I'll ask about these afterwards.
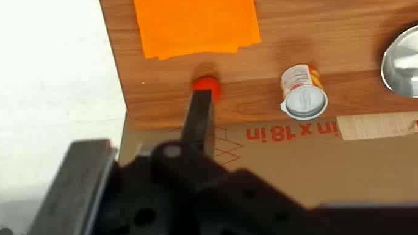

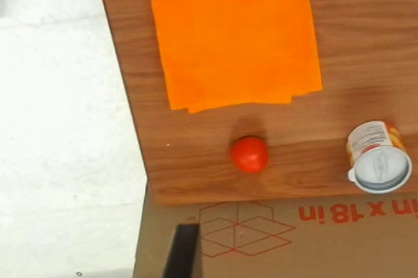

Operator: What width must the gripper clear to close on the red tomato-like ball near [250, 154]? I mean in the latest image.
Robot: Around 46 mm
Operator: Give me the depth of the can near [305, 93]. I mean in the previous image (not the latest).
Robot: Around 631 mm
